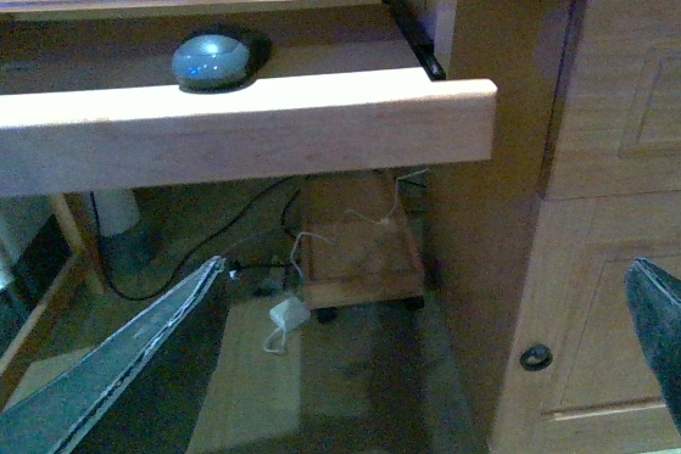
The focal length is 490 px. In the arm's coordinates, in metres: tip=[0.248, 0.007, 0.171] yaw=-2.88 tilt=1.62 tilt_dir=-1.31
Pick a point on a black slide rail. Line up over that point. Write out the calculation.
Black slide rail: pixel (416, 34)
Where the gripper would land: (420, 422)
Offset right in the picture ~ 0.016 m
Offset up in the picture ~ 0.303 m
Picture right, in the arm's axes = (cos(yaw), sin(yaw)) = (cos(-2.88), sin(-2.88)) = (-0.966, -0.259)
Picture up, in the arm's axes = (-sin(yaw), cos(yaw)) = (0.259, -0.966)
Move = offset right * picture right + offset up * picture up = 0.016 * (-0.966, -0.259) + 0.303 * (0.259, -0.966) = (0.063, -0.297) m
New position = tip + move = (0.248, 0.007) + (0.063, -0.297) = (0.311, -0.290) m
Distance to move = sqrt(0.063**2 + (-0.297)**2) = 0.304 m
Lined up to begin with (within 0.02 m)? 0.304 >= 0.02, so no
